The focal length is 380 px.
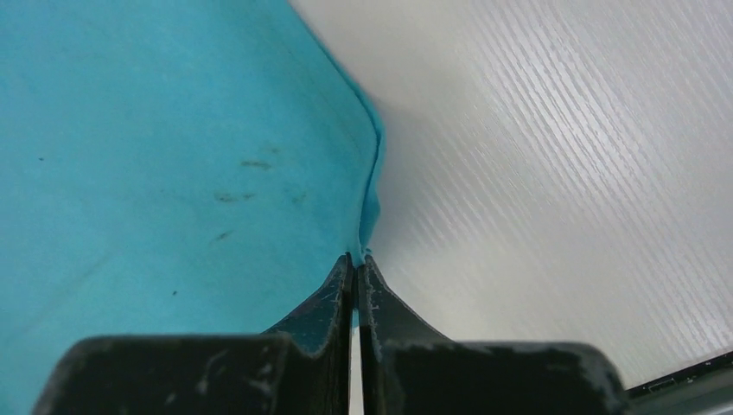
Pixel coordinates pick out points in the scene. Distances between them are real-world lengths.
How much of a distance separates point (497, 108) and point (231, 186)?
13.4 centimetres

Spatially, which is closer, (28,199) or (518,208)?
(518,208)

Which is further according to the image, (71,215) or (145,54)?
(71,215)

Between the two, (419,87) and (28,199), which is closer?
(419,87)

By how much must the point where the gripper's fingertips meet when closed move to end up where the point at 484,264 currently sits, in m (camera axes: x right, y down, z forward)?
(0.060, 0.005, 0.028)

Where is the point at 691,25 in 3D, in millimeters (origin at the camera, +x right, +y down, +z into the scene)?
(117, -66, 133)

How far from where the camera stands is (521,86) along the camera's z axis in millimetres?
151

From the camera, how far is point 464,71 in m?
0.154

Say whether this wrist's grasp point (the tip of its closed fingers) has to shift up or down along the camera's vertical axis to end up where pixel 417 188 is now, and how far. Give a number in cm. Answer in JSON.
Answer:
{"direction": "up", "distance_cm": 3.1}

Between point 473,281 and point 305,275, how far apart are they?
8.7cm

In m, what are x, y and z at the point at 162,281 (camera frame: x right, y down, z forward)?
(-0.123, 0.043, 0.224)

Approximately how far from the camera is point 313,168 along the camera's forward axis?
0.593ft

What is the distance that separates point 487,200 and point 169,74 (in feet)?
0.536

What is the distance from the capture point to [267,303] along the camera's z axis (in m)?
0.212

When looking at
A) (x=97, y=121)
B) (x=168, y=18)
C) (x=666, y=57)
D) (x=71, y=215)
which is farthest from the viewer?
(x=71, y=215)

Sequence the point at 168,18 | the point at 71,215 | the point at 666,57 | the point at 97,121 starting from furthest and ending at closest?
1. the point at 71,215
2. the point at 97,121
3. the point at 168,18
4. the point at 666,57

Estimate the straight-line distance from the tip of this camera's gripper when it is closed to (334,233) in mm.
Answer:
43

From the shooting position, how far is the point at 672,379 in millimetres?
174

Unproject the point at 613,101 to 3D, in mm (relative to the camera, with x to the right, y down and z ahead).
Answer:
(97, -43, 146)

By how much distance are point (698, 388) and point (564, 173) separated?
121 millimetres

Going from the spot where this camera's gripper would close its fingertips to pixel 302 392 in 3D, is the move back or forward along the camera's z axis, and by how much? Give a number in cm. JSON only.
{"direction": "back", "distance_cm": 10.9}

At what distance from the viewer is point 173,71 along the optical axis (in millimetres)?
181

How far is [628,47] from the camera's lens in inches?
5.47

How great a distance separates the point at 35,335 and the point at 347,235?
0.253m

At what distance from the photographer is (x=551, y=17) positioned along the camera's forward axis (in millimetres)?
141

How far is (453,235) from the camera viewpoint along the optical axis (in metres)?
0.176

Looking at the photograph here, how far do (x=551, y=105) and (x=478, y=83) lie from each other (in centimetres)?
3.1
